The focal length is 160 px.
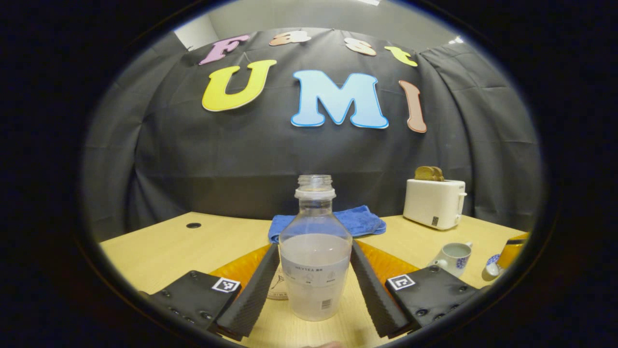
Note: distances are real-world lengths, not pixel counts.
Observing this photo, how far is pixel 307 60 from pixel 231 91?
38.8 centimetres

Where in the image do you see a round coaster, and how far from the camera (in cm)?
(280, 290), 18.8 cm

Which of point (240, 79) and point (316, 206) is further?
point (240, 79)

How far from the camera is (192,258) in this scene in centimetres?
23.6

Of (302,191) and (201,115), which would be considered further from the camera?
(201,115)

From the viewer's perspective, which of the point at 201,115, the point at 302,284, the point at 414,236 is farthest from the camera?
the point at 201,115

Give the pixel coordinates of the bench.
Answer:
(159, 246)

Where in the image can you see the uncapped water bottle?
(316, 261)

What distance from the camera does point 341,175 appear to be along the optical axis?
54.8 cm

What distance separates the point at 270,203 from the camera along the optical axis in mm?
551

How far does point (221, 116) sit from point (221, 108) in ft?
0.145

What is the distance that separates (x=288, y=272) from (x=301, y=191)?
0.091 m

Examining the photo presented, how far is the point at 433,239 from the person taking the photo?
0.982 ft

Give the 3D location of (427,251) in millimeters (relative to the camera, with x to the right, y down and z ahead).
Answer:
(290, 207, 251)

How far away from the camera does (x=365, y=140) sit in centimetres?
54.4

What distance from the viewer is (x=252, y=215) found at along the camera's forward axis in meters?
0.556

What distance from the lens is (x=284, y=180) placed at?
54.5 cm

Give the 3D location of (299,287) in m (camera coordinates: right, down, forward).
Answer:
(-0.010, 0.122, 0.113)

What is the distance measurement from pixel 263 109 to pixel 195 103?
15.81 inches

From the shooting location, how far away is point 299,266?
0.370ft
